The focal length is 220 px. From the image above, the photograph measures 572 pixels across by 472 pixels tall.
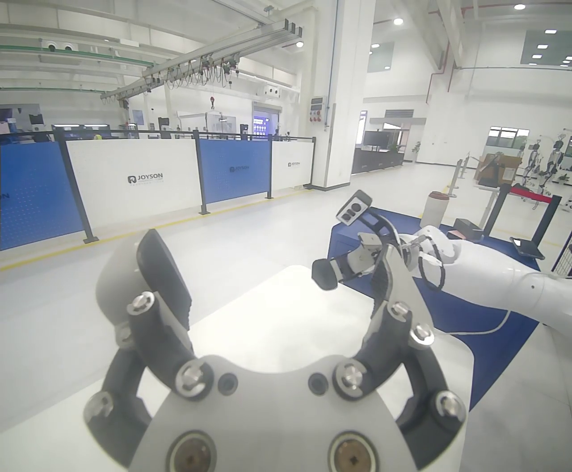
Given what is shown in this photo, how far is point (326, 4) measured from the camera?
353.7 cm

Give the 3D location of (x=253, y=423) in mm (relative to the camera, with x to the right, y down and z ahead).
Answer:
(-6, 45, 50)

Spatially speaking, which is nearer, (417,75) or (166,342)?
(166,342)

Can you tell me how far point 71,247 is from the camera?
2.320 meters

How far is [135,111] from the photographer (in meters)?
4.890

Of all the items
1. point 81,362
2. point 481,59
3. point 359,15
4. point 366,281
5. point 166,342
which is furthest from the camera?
point 481,59

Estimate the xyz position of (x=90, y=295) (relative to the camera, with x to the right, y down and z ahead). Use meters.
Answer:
(-1.490, 0.472, 1.631)

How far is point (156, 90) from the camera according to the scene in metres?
4.741

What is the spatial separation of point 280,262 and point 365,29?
4.874 m

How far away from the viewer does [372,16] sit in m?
3.833

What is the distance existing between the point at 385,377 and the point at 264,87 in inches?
255.80

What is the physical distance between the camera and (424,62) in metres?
5.187

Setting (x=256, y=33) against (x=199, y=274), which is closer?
(x=199, y=274)

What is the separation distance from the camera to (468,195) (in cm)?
388.5

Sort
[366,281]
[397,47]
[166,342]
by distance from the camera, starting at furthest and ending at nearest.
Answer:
[397,47] > [366,281] > [166,342]

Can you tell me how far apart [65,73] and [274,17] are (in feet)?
14.341

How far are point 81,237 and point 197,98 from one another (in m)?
4.124

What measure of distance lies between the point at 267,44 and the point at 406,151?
4580mm

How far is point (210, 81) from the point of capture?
194.21 inches

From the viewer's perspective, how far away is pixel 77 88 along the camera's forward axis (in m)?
4.152

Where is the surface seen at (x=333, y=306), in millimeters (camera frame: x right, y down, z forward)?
(170, 216, 649)

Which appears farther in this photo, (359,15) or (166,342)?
(359,15)

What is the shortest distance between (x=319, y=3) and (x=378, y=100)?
328.5 centimetres
